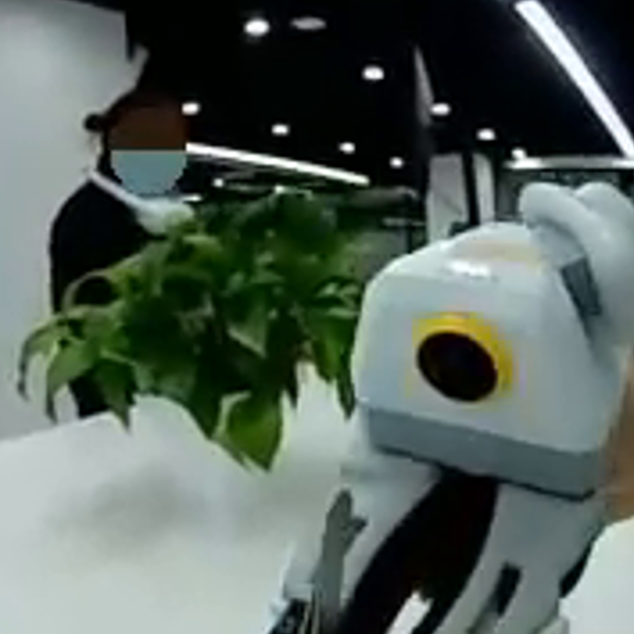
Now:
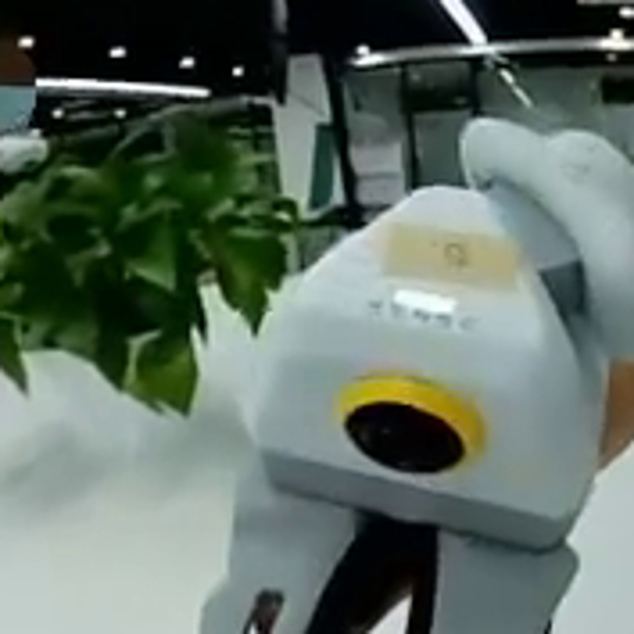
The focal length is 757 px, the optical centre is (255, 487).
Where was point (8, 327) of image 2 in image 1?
[128, 374]
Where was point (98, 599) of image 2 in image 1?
[150, 612]
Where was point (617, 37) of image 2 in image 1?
out of view
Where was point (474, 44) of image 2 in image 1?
[627, 157]
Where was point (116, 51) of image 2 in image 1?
[278, 128]
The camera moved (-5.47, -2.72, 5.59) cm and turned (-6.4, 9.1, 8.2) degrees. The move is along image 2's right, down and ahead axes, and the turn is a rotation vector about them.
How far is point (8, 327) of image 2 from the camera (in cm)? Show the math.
In image 1: (128, 374)
Lens distortion: too large to triangulate
Depth by eye ≈ 65.8 cm
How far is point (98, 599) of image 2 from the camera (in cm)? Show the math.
In image 1: (150, 612)
Lens distortion: small
Corrected for the turn = (150, 612) rotated by (6.4, -9.1, -8.2) degrees = (40, 552)
Shift in x = 40 - 98 = -58 px
Pixels from centre = 40 - 255 = -215 px
Depth = (focal length × move right - pixels from centre × move ahead) / shift = (757 × (-5.47) - (-215) × 5.59) / (-58) = (-4140.79 - (-1201.85)) / (-58) = -2938.94 / (-58) = 50.7 cm
